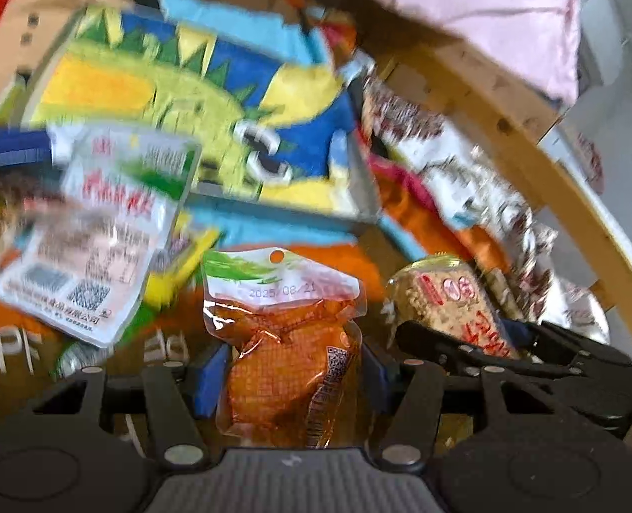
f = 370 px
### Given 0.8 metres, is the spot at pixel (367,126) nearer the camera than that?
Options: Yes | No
Yes

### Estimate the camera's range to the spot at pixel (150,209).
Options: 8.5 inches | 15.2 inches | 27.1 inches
8.5 inches

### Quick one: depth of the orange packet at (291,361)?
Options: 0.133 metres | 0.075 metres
0.133 metres

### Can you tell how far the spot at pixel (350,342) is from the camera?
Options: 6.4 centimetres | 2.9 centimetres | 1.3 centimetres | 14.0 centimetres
14.0 centimetres

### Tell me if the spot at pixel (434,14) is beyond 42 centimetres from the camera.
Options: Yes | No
Yes

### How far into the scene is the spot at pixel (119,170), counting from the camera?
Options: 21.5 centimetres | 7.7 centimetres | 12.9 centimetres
21.5 centimetres

